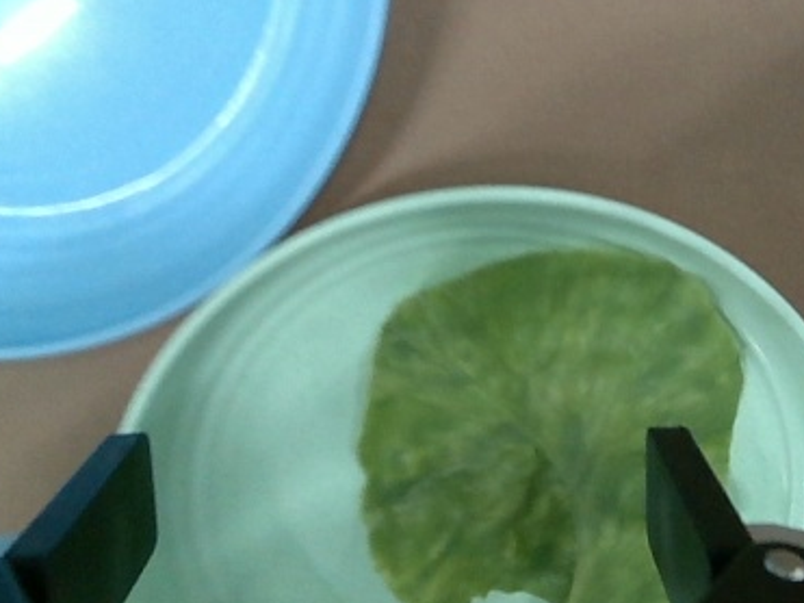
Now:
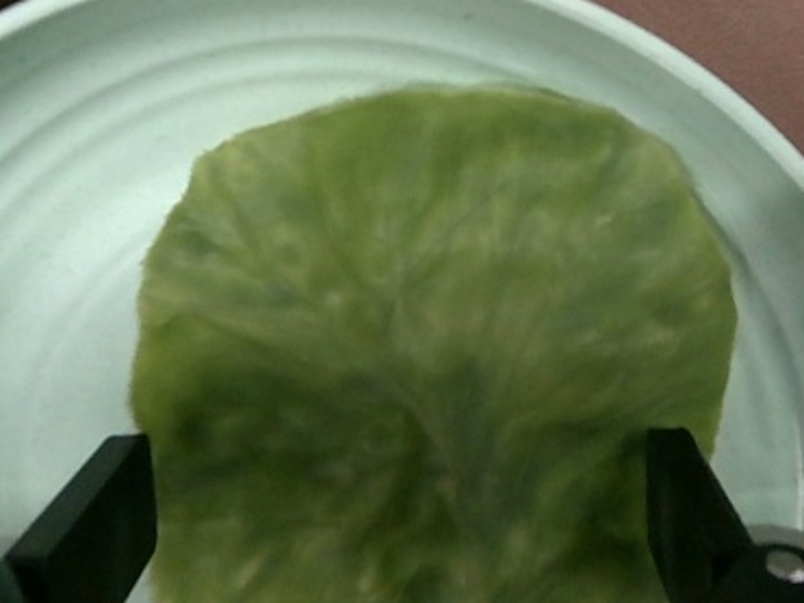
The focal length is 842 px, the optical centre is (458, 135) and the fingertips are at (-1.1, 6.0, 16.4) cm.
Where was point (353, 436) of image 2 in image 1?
[500, 462]
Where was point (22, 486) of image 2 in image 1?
[278, 497]
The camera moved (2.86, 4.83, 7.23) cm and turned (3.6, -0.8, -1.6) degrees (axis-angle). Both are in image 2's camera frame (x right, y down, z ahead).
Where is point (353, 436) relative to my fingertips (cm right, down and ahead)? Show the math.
Match in image 1: (500, 462)
Lens distortion: small
Corrected for the turn = (500, 462) rotated by (-3.6, 0.8, 1.6) degrees = (503, 526)
Parallax in x = 503 − 353 = 150 px
Pixels from centre = 503 − 458 = 45 px
Depth = (focal length × move right − pixels from centre × move ahead) / parallax = (842 × 2.86 − 45 × 7.23) / 150 = (2408.12 − 325.35) / 150 = 2082.77 / 150 = 13.9 cm
Right of the camera = (x − centre x) × depth / focal length = (353 − 458) × 13.9 / 842 = -1.7 cm
Down from the camera = (y − centre y) × depth / focal length = (436 − 135) × 13.9 / 842 = 5.0 cm
Offset = (right, down, depth) − fingertips = (-1.7, 5.0, 13.9) − (-1.1, 6.0, 16.4) = (-0.6, -1.0, -2.5) cm
Is that point where the fingertips would close? maybe
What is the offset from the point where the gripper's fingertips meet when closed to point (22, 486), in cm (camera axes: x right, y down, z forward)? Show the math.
Match in image 1: (278, 497)
Lens distortion: small
Corrected for the turn = (278, 497) rotated by (-3.6, 0.8, 1.6) degrees = (274, 555)
Parallax in x = 274 − 22 = 252 px
Pixels from centre = 274 − 458 = -184 px
Depth = (focal length × move right − pixels from centre × move ahead) / parallax = (842 × 2.86 − (-184) × 7.23) / 252 = (2408.12 − (-1330.32)) / 252 = 3738.44 / 252 = 14.8 cm
Right of the camera ≈ -7.8 cm
Down from the camera ≈ 6.3 cm
Offset = (right, down, depth) − fingertips = (-7.8, 6.3, 14.8) − (-1.1, 6.0, 16.4) = (-6.7, 0.3, -1.6) cm
Is that point where the fingertips would close? no
